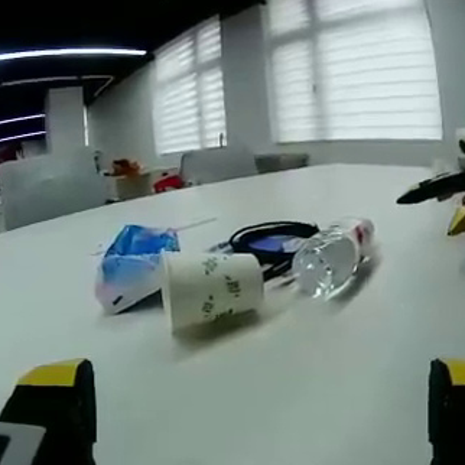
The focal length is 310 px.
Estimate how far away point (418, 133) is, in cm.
213.6
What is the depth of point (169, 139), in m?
4.11
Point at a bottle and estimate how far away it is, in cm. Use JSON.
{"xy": [327, 260], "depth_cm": 29.2}
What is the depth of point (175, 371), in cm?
20.2
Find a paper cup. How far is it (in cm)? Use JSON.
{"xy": [208, 288], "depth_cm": 23.9}
